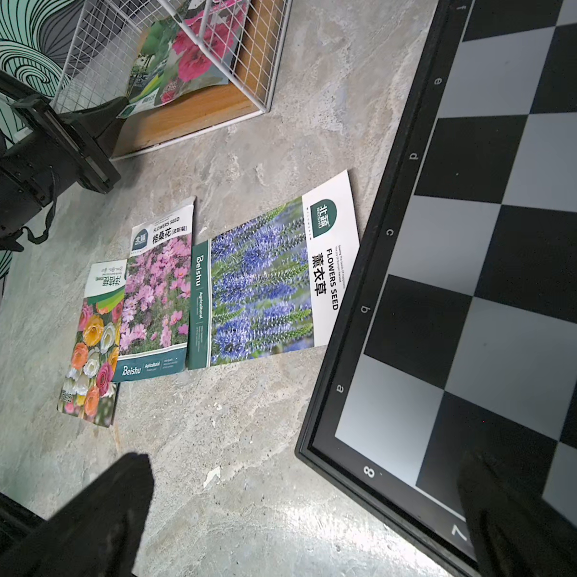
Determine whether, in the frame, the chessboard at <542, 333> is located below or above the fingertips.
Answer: In the frame, the chessboard at <542, 333> is above the fingertips.
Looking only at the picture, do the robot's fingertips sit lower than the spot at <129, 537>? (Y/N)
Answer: N.
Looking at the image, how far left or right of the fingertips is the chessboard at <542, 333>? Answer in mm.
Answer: That's 92 millimetres to the right.
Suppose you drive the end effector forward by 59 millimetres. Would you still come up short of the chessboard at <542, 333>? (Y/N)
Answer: N.
